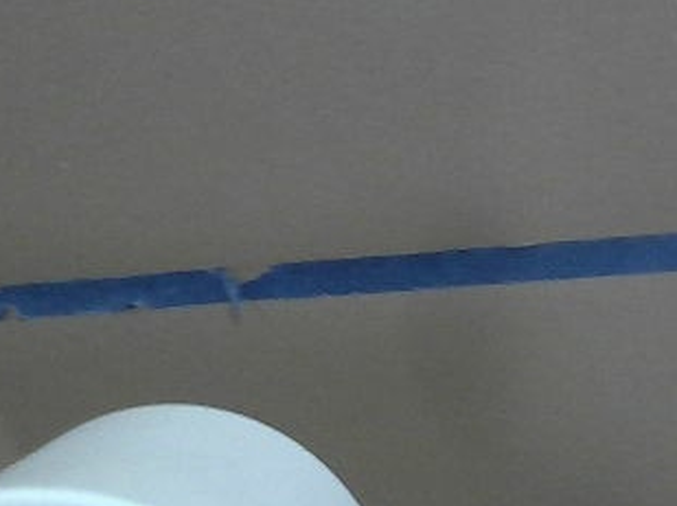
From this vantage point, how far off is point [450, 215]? 26.8cm
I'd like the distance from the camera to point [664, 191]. 26.1cm
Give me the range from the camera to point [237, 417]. 25.2cm
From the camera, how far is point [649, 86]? 26.0cm
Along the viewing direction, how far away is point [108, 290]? 28.0cm
